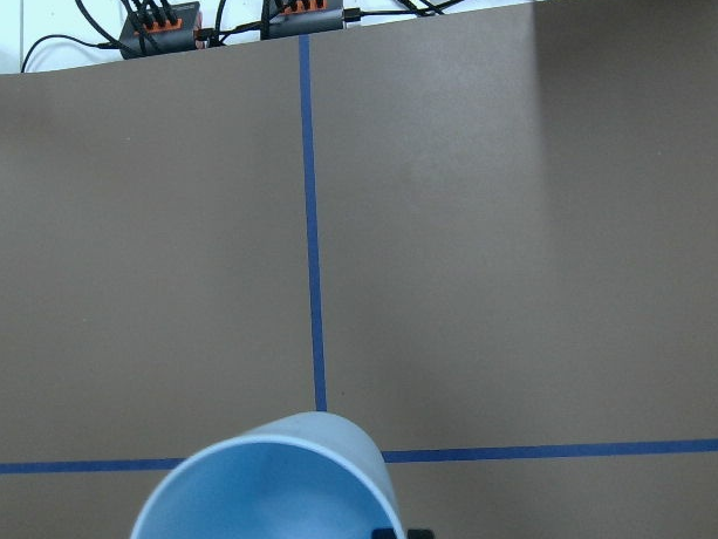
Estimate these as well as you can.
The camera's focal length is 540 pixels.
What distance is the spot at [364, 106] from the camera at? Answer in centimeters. Roughly 50.4 cm.
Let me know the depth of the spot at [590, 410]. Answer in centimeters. Roughly 45.4 cm.
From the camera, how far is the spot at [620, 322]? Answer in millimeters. Close to 457 mm.
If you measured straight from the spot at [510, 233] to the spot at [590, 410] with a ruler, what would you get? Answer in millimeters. Somewhere around 163 mm.
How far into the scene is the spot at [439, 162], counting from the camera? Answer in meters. It's about 0.490 m away.
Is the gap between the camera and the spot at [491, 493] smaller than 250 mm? no
